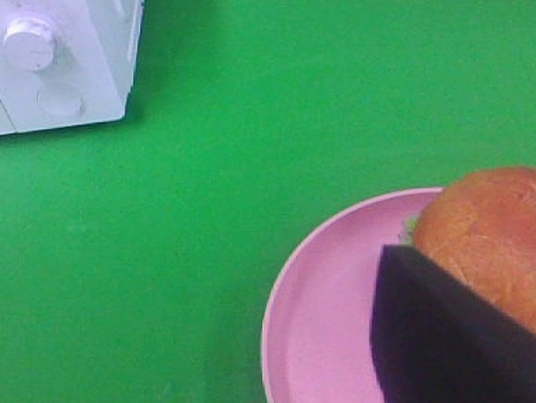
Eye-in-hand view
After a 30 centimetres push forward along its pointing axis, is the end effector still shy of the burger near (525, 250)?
Nope
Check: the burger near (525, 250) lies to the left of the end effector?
Nope
